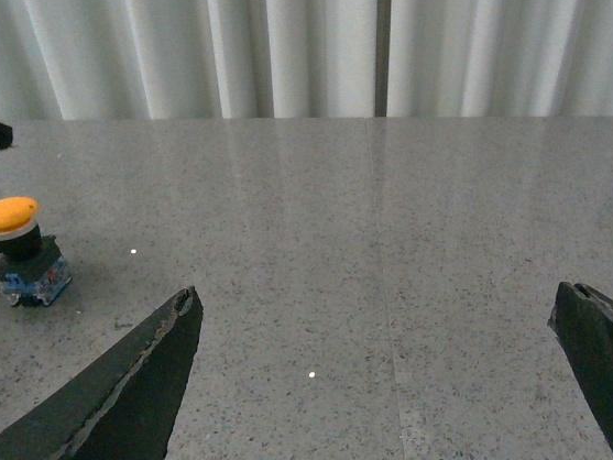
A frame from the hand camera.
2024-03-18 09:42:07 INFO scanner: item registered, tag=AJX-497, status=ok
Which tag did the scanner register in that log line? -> AJX-497
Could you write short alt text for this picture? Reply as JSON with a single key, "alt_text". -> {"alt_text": "A speckled grey surface seen between two dark gripper fingers, with a small orange-topped object at the left edge."}
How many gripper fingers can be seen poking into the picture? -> Two gripper fingers can be seen.
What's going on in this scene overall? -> Two dark gripper fingers reach in from the lower corners over a mostly empty, speckled grey surface. A small object with a rounded orange top and a dark, bluish base sits at the left edge. Pale vertical panels or folds run across the background.
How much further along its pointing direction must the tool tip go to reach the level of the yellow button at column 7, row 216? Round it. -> 0.17 m
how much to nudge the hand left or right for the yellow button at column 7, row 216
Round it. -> Left: 0.23 m
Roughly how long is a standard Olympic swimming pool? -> An Olympic swimming pool is 50 metres long.
